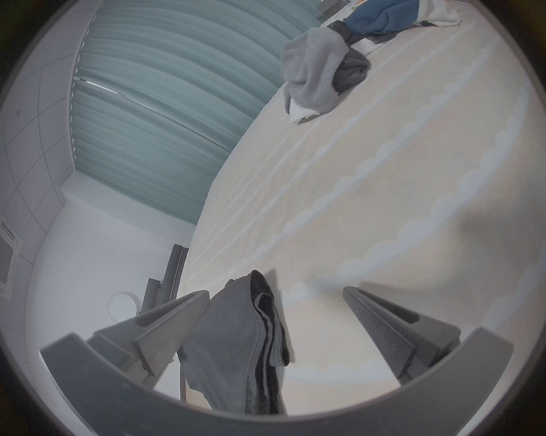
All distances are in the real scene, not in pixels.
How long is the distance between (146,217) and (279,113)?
8.367 feet

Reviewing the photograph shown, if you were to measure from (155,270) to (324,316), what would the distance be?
8.873 ft

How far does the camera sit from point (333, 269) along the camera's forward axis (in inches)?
4.59

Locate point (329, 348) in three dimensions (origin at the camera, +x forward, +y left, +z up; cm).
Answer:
(8.7, -4.4, -10.2)

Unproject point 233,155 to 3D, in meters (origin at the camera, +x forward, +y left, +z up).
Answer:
(1.029, 0.296, 0.470)

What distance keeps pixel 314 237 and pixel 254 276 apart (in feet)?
0.279

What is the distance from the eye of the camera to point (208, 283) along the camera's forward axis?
0.358 metres

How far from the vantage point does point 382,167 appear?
0.360 ft

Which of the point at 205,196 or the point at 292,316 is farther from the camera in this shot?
the point at 205,196

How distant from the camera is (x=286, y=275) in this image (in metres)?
0.158

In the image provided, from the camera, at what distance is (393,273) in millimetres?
78

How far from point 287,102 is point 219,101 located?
1.190 metres

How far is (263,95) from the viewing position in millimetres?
1066

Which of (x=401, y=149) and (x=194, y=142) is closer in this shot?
(x=401, y=149)

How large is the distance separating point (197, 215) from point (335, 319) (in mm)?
2535

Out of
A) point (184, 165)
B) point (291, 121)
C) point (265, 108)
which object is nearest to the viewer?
point (291, 121)

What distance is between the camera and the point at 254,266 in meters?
0.216

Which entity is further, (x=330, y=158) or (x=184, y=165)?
(x=184, y=165)

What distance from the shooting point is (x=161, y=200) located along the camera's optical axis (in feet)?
6.385

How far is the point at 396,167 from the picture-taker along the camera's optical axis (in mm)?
99

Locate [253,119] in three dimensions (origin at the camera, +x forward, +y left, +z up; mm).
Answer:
(1229, 182, 941)

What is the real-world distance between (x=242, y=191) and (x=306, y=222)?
0.958 ft

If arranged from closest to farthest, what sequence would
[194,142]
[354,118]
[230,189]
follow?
[354,118] → [230,189] → [194,142]
